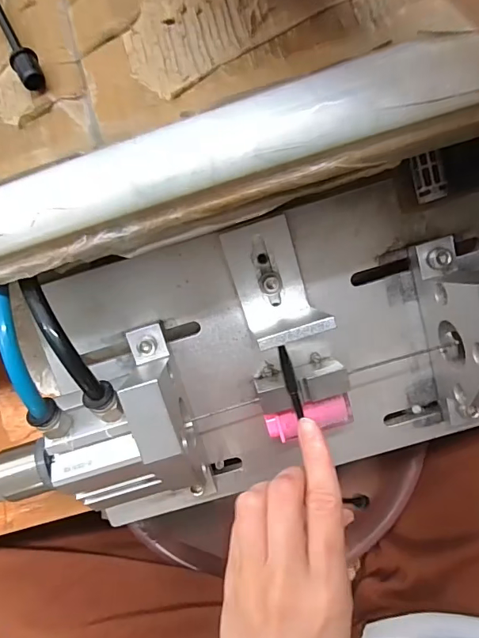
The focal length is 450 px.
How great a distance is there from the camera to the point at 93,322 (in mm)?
264

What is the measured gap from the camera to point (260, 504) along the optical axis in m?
0.212

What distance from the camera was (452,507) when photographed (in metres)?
0.417

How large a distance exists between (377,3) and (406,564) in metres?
0.431

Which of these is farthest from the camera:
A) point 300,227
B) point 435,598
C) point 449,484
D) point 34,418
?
point 449,484

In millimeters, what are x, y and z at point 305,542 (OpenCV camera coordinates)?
(31, 106, 204)

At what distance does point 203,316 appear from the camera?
0.878ft

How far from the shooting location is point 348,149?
0.179 m

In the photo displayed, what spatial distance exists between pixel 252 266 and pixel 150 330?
0.068 metres

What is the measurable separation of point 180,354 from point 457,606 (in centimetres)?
33.3

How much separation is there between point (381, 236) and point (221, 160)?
0.128m

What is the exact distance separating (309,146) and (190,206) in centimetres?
4.9

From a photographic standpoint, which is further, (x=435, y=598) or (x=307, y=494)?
(x=435, y=598)

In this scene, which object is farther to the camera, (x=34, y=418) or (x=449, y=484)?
(x=449, y=484)

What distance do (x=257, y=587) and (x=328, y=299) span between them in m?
0.159

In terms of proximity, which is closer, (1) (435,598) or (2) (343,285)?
(2) (343,285)

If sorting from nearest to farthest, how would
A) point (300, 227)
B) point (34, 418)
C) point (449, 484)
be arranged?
point (34, 418) < point (300, 227) < point (449, 484)

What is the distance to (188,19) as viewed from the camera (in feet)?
0.649

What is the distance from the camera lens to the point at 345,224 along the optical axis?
265 mm

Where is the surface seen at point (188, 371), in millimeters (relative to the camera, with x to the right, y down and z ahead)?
(-31, 33, 271)

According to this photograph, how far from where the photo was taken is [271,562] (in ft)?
0.655

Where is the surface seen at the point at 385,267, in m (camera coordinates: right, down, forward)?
(0.084, -0.028, 0.269)

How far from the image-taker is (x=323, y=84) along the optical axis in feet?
0.562
